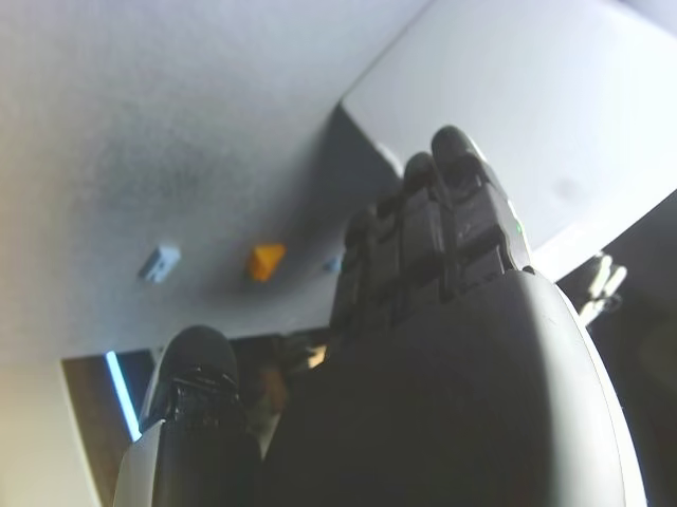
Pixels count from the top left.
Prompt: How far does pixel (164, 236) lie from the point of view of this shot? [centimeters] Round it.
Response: Roughly 27 centimeters from the viewpoint.

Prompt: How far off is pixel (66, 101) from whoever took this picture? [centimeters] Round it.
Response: 16 centimeters.

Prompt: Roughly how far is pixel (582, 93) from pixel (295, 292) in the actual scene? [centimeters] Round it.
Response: My estimate is 39 centimeters.

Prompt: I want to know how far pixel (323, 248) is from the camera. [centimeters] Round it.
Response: It's about 42 centimeters away.

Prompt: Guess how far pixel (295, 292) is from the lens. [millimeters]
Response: About 483 millimeters.

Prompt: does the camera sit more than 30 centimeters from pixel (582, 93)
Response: Nope.

